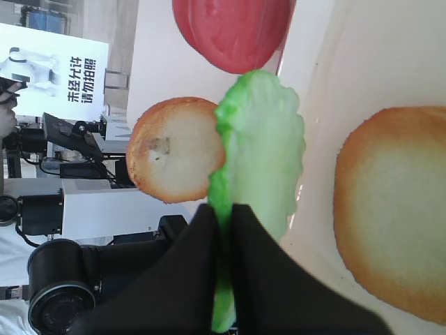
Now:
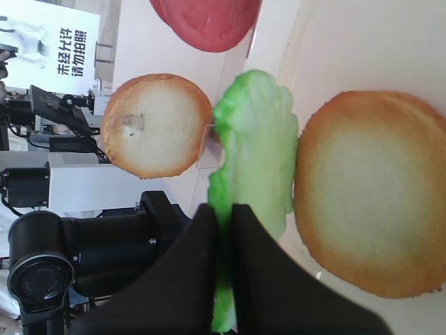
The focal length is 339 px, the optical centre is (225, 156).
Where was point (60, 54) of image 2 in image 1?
[70, 82]
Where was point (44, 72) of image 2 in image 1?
[55, 100]
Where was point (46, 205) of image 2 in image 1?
[59, 232]
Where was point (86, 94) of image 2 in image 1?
[98, 120]
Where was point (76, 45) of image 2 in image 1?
[85, 72]
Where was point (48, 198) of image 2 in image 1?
[62, 225]
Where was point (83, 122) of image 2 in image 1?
[95, 148]
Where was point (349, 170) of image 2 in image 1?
[396, 190]
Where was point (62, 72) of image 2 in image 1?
[72, 99]
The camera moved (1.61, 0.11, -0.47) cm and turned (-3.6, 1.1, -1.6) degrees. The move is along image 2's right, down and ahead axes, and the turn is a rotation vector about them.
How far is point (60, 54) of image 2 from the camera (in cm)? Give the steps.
Match in image 1: (70, 82)
Lens distortion: small
With the camera's turn undone = (70, 82) rotated by (3.6, -1.1, 1.6) degrees = (62, 54)
Disparity in x = 62 − 60 = 2 px, too small to triangulate
Estimated depth ≈ 227.9 cm
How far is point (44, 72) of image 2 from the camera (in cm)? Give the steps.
Match in image 1: (55, 100)
Lens distortion: small
With the camera's turn undone = (55, 100) rotated by (3.6, -1.1, 1.6) degrees = (46, 72)
Disparity in x = 46 − 44 = 2 px, too small to triangulate
Estimated depth ≈ 230.3 cm
